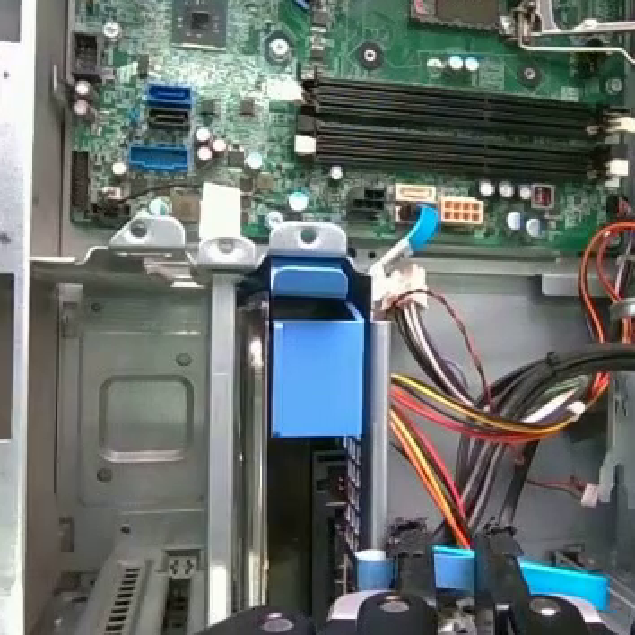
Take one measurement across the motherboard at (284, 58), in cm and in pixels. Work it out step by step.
Actual size ≈ 24.3 cm
Edges: (70, 58), (621, 58)
Size in the image = 621 - 70 = 551 px
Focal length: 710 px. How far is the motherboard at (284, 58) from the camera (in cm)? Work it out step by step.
Distance = focal length × actual size / size in the image = 710 × 24.3 / 551 = 31.3 cm
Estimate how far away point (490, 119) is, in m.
0.317
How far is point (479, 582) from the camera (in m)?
0.146
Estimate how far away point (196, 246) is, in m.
0.156
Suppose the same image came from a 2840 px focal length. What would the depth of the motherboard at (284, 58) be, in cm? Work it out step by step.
Distance = focal length × actual size / size in the image = 2840 × 24.3 / 551 = 125.2 cm
